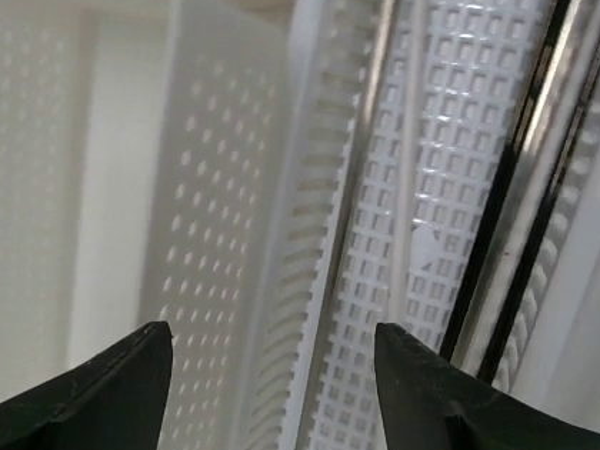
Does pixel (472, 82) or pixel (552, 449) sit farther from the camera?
pixel (472, 82)

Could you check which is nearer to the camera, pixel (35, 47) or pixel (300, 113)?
pixel (300, 113)

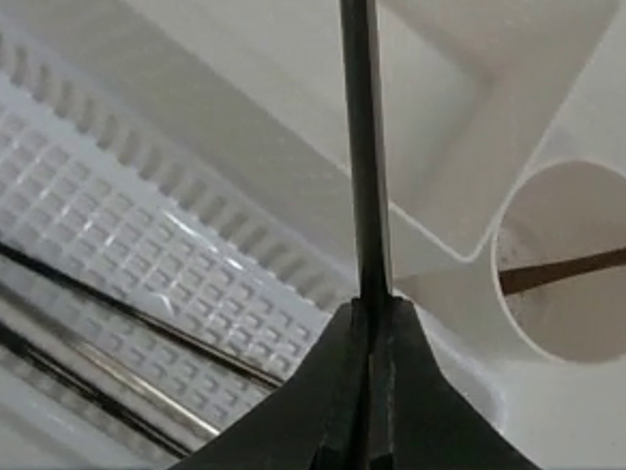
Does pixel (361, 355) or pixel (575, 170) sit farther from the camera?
pixel (575, 170)

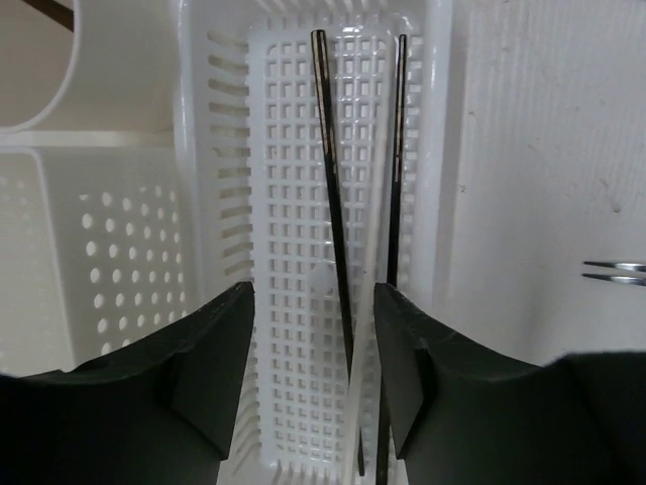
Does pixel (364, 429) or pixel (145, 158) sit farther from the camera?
pixel (364, 429)

